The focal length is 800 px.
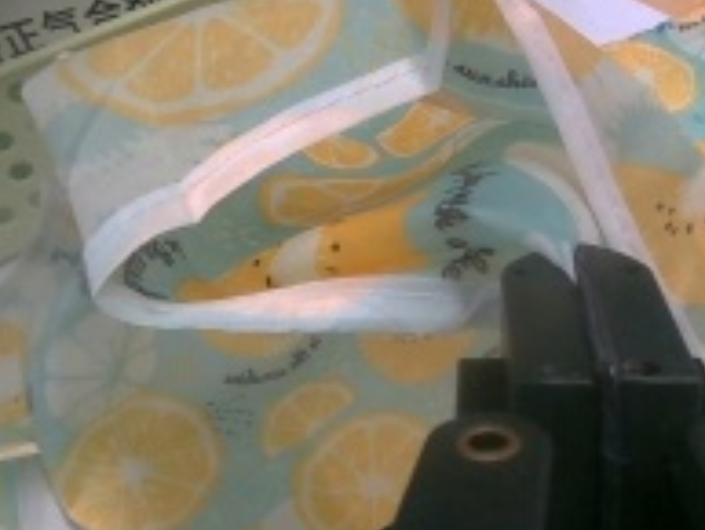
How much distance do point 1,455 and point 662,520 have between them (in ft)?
0.801

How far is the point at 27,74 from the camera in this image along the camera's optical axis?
316 mm

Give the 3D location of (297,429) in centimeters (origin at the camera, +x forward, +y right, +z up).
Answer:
(25.5, -1.6, -5.1)

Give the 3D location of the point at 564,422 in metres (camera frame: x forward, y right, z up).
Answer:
(0.079, 0.022, -0.016)

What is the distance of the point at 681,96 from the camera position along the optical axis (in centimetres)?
34.7

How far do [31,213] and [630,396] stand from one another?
31.7 cm

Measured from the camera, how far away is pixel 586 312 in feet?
0.300

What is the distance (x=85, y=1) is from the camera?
33.8 cm

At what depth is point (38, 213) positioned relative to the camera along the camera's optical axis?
35.2 centimetres

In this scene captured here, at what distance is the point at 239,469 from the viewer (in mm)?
254

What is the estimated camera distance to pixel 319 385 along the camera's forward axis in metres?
0.260

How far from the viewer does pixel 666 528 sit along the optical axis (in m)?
0.075

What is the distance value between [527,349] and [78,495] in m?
0.213

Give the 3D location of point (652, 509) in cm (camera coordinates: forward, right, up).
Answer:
(7.6, 3.0, -2.5)

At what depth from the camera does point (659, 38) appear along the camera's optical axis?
14.76 inches

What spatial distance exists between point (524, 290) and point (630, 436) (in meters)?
0.033
